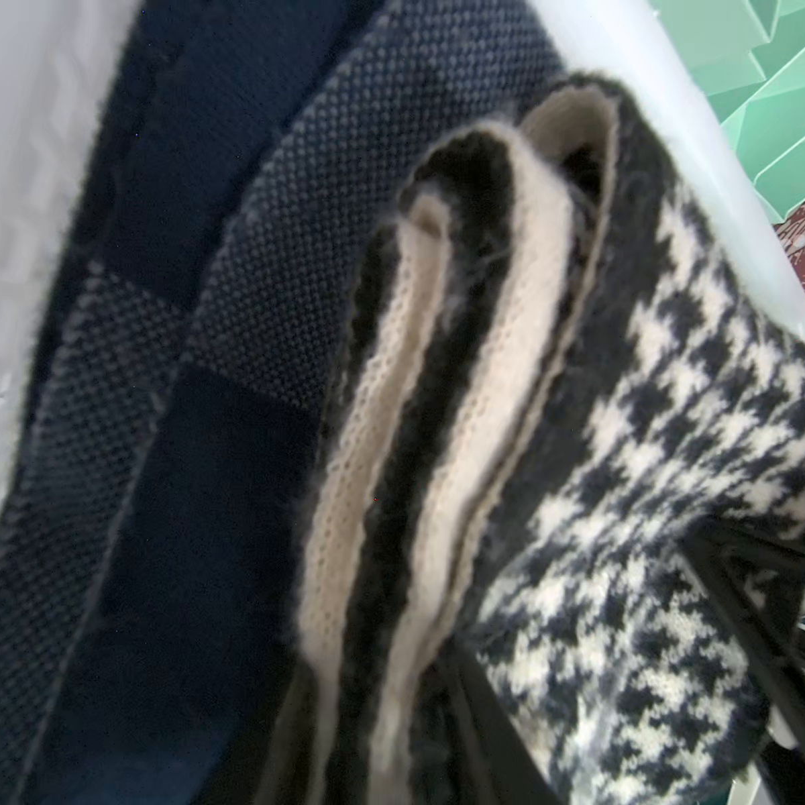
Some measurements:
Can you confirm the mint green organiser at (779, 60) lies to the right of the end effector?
Yes.
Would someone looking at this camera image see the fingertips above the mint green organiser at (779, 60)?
No.
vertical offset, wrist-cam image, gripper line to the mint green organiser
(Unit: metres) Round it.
Up 0.13 metres.
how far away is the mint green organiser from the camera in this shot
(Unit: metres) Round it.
0.25 metres.
